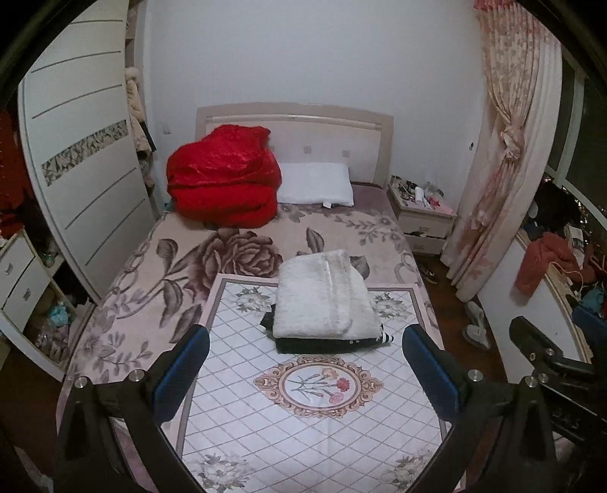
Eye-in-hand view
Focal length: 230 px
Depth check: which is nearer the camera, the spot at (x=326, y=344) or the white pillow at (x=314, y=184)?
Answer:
spot at (x=326, y=344)
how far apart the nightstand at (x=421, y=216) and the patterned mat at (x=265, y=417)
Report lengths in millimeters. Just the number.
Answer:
1513
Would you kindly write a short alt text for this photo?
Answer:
A gripper reaches over a floral-patterned bed in a cluttered bedroom.
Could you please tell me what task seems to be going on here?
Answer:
Tidying or folding bedroom laundry
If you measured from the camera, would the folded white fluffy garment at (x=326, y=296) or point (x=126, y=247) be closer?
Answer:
folded white fluffy garment at (x=326, y=296)
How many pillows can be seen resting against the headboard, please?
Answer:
There is one pillow.
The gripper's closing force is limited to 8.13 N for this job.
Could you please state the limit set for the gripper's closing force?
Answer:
8.13 N
